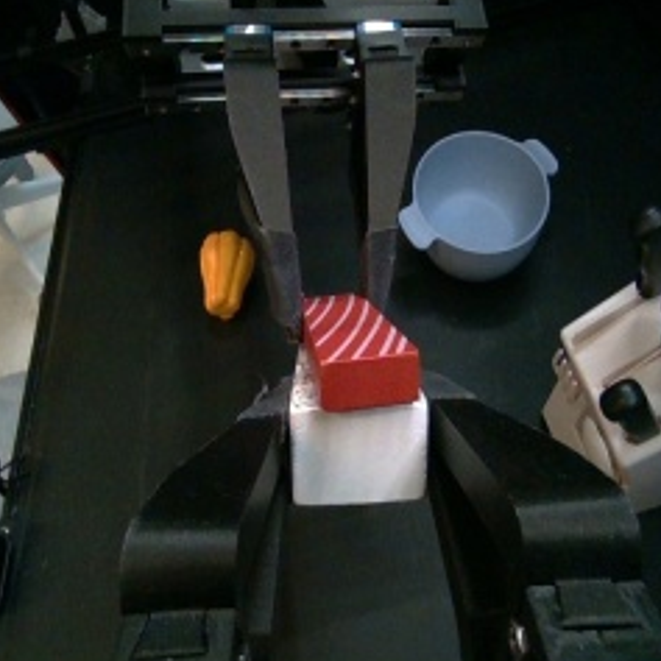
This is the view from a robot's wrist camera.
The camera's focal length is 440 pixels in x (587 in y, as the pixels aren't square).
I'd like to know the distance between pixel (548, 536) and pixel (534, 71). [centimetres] 63.0 centimetres.
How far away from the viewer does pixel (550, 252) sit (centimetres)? 42.5 centimetres.
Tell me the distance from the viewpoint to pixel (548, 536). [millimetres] 71 millimetres.
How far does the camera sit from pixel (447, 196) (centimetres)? 44.6 centimetres.
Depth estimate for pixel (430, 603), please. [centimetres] 29.1 centimetres.
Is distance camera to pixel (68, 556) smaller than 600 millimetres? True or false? True.
